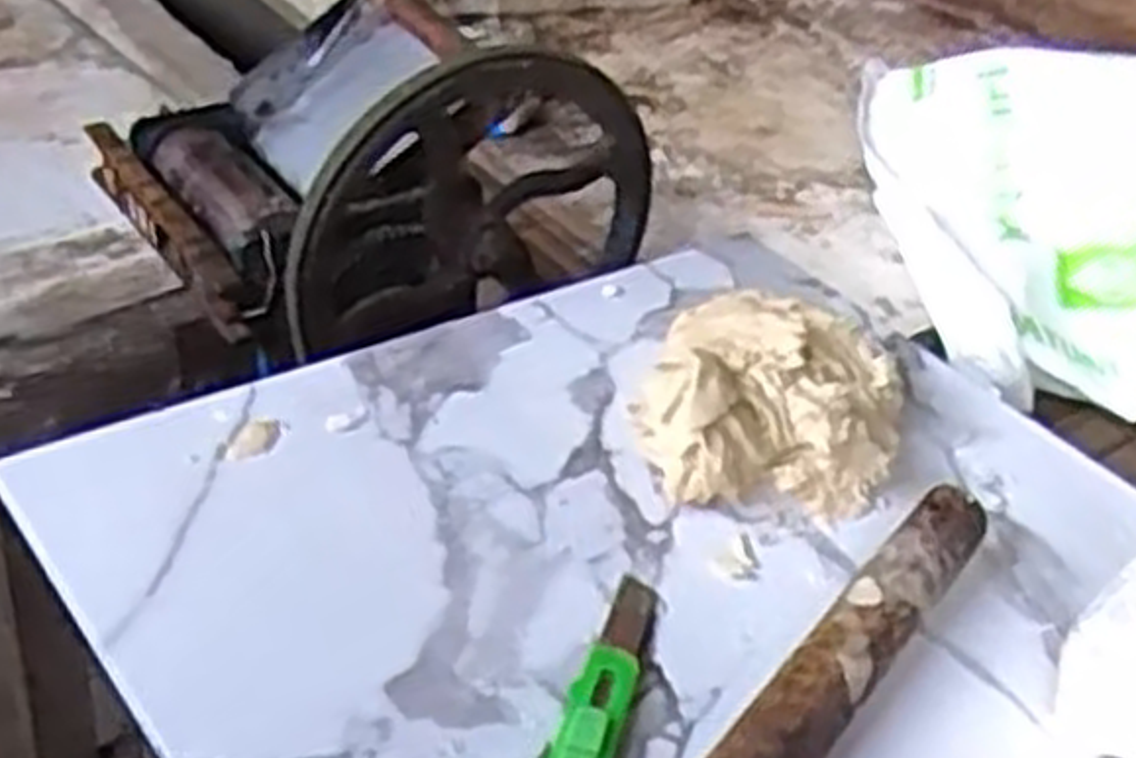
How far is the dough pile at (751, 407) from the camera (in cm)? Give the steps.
Opposite edges: (630, 407), (904, 407)
Actual size: about 14.4 cm
Size in pixels = 904 - 630 = 274 px
Focal length: about 1470 px
Depth = focal length * actual size / size in pixels = 1470 * 14.4 / 274 = 77.3 cm
